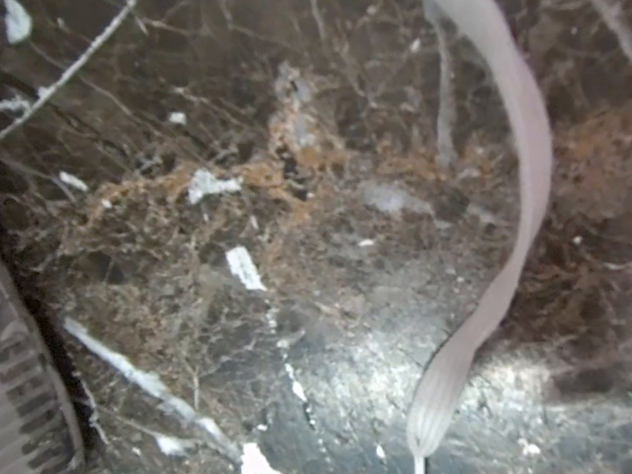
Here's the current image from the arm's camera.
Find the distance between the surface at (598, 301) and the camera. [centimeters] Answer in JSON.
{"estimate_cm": 9.4}
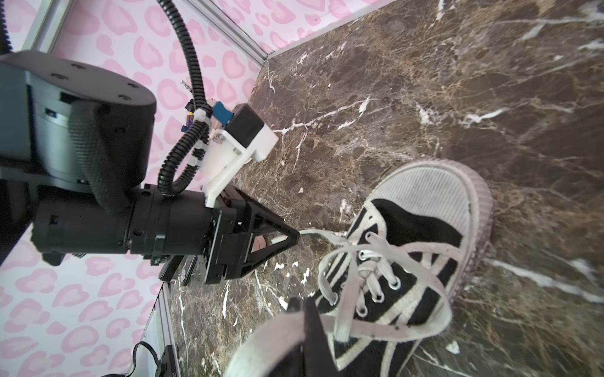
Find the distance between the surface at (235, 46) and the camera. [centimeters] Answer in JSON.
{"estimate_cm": 63.1}
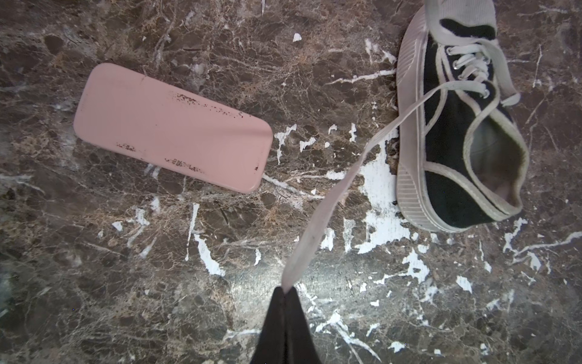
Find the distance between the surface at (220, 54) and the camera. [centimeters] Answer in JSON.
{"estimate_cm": 21.6}
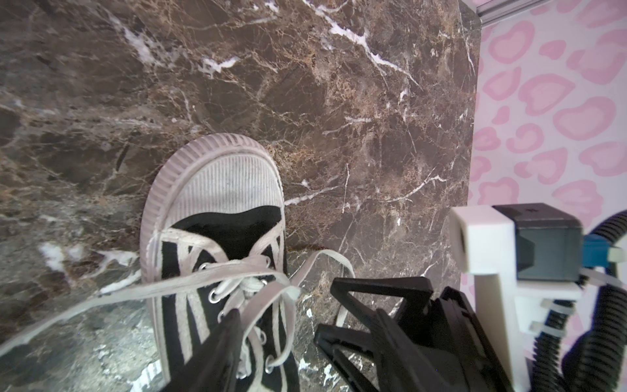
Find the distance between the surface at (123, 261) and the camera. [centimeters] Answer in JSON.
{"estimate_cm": 14.3}
